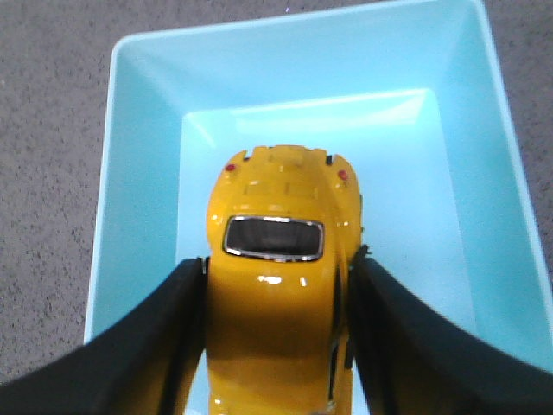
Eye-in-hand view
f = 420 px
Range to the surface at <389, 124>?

From the lens, the surface at <389, 124> is about 13.8 in away.

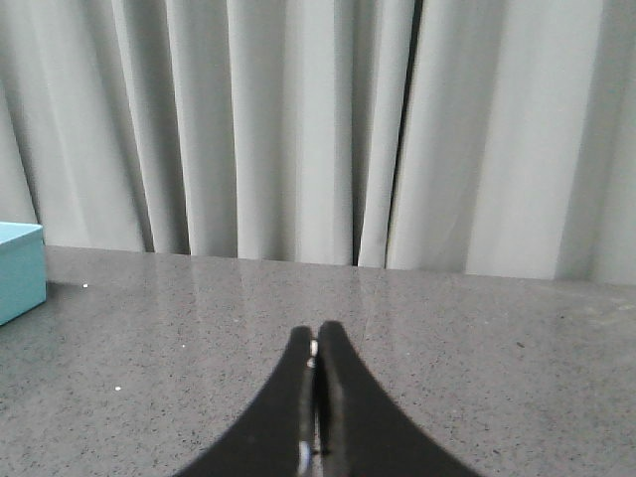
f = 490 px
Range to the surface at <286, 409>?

From the lens, the surface at <286, 409> is about 3.0 in away.

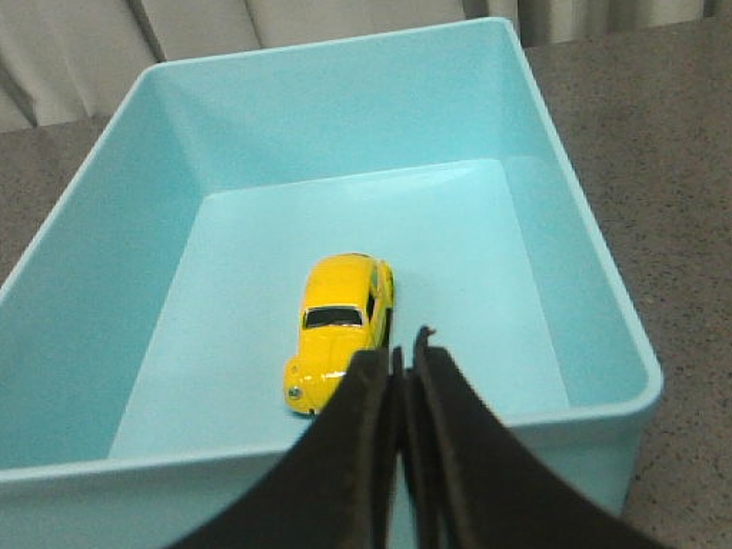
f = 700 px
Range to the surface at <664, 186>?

From the lens, the surface at <664, 186> is about 17.2 in away.

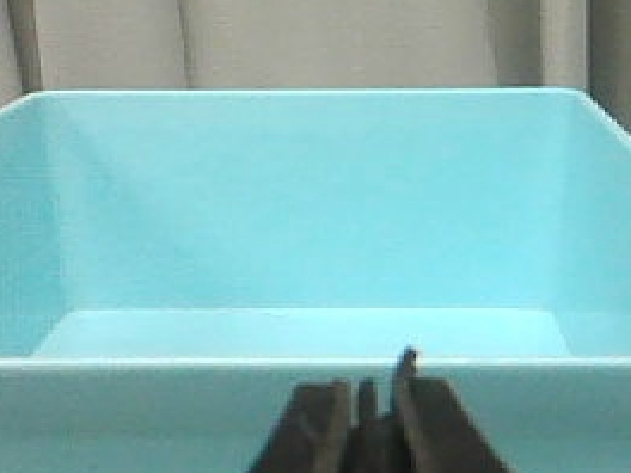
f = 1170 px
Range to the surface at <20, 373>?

From the lens, the surface at <20, 373> is about 8.2 in away.

